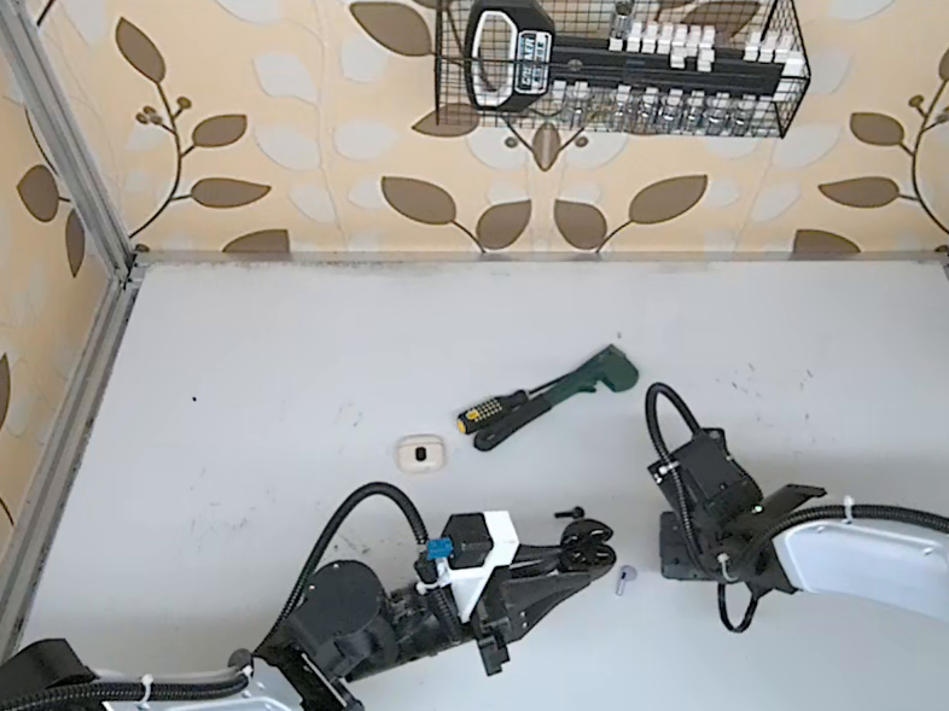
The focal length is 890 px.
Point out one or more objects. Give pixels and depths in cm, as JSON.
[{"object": "beige earbud charging case", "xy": [414, 454], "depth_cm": 100.4}, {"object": "black socket set holder", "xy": [516, 57], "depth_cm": 84.9}, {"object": "green rivet gun tool", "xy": [492, 420], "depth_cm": 104.1}]
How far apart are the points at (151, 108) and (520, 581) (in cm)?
74.0
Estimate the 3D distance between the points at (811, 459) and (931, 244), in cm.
43.1
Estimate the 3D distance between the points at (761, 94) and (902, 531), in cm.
46.9
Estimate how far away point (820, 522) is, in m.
0.637
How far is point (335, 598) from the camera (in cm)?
62.2
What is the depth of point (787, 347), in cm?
111.7
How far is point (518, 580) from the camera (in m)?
0.737
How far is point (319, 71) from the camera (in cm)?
103.7
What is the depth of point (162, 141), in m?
1.116
